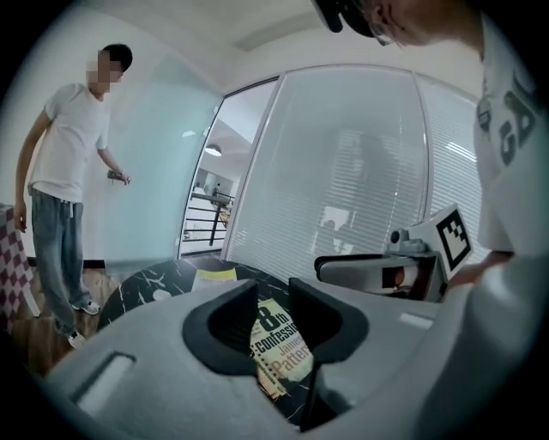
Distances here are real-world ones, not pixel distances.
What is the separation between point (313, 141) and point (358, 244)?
2.074ft

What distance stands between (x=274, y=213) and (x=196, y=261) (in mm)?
523

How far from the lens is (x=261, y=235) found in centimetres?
82.4

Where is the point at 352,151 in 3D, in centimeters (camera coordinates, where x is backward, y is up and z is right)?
(-59.3, 35.9, 41.8)

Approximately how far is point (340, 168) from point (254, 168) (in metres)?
0.571

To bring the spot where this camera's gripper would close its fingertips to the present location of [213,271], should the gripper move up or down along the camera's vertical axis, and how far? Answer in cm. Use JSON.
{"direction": "down", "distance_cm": 20.3}

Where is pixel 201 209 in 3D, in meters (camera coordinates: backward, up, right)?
(-1.868, 0.141, -1.148)

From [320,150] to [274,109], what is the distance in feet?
1.867

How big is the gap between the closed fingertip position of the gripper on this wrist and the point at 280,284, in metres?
0.624

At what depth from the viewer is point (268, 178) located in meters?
0.828

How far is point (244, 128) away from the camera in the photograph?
1872mm

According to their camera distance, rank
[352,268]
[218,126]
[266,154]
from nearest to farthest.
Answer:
[352,268] < [266,154] < [218,126]

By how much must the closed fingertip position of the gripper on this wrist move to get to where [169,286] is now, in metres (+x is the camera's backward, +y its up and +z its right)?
(-0.264, -0.204, -0.403)

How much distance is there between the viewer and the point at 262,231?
0.822 m

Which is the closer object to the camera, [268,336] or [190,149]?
[268,336]

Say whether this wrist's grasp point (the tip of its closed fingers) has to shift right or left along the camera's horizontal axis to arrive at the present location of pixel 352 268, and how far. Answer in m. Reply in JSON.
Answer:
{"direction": "right", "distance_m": 0.072}

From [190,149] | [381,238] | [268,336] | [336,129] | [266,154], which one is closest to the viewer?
[268,336]

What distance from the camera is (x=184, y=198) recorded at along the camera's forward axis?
4.495 ft

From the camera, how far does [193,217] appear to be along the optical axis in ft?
6.107

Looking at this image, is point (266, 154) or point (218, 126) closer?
point (266, 154)

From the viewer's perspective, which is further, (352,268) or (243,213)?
(243,213)

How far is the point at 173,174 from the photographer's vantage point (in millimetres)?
1179

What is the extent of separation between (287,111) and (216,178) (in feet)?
7.710

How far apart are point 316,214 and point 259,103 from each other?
162.0 cm

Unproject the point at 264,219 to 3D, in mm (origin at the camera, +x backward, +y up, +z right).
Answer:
(-821, -8, -63)

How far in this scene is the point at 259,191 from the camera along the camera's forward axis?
85.5 centimetres

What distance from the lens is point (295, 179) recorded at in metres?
0.740
